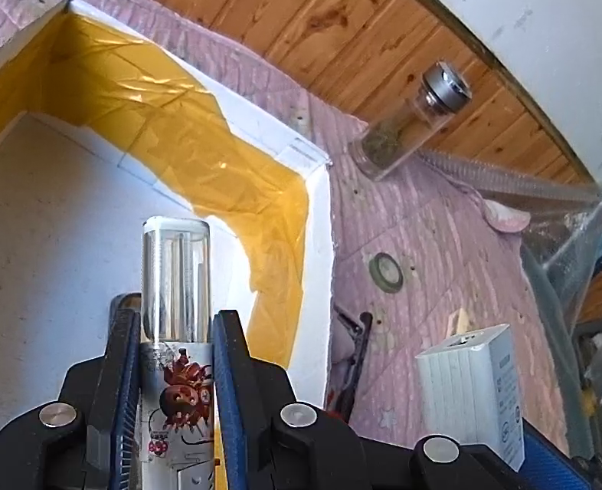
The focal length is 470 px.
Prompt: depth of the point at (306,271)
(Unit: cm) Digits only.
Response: 29.8

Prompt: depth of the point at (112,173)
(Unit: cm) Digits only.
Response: 35.7

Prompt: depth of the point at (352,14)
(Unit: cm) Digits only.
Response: 60.9

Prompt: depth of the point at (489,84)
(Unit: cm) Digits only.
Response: 73.6

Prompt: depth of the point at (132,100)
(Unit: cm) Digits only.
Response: 31.4

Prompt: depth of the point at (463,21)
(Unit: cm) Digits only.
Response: 64.2

